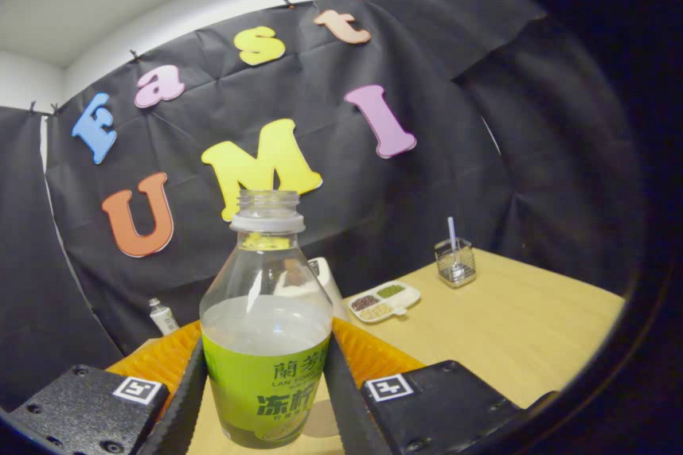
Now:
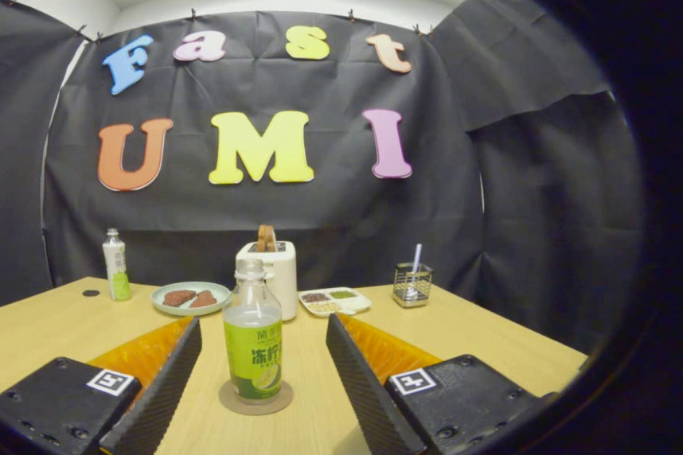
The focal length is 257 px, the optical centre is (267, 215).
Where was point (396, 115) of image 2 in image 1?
[377, 88]
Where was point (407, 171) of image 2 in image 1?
[411, 141]
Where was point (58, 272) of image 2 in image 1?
[122, 341]
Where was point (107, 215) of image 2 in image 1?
[144, 282]
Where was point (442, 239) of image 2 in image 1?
[471, 196]
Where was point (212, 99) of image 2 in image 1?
[192, 136]
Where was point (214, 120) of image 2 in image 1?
[204, 157]
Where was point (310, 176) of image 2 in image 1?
[318, 181]
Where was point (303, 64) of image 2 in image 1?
[265, 68]
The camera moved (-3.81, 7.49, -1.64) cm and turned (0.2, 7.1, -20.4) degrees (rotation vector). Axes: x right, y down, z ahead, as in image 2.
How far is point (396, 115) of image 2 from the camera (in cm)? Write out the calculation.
Same point in image 1: (377, 88)
Lens distortion: too large to triangulate
Estimated depth ≈ 80.6 cm
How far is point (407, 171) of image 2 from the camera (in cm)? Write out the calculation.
Same point in image 1: (411, 141)
Lens distortion: too large to triangulate
Estimated depth ≈ 80.1 cm
